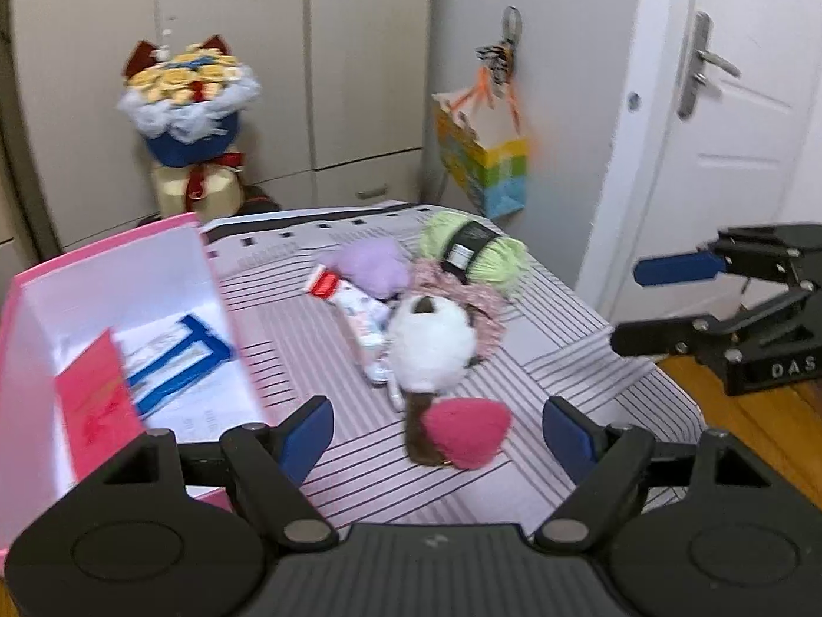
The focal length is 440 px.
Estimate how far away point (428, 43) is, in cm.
109.1
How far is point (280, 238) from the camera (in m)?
0.551
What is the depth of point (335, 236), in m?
0.568
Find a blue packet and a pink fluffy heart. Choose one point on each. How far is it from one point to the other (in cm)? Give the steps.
Blue packet: at (184, 353), depth ≈ 34.4 cm
Pink fluffy heart: at (465, 427), depth ≈ 30.9 cm
Offset in the image plane ≈ 24.8 cm
Depth offset = 34.4 - 30.9 = 3.5 cm
Straight-line distance = sqrt(offset in the image plane^2 + depth offset^2) = sqrt(24.8^2 + 3.5^2) = 25.0 cm
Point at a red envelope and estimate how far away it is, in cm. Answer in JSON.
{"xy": [99, 412], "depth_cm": 27.8}
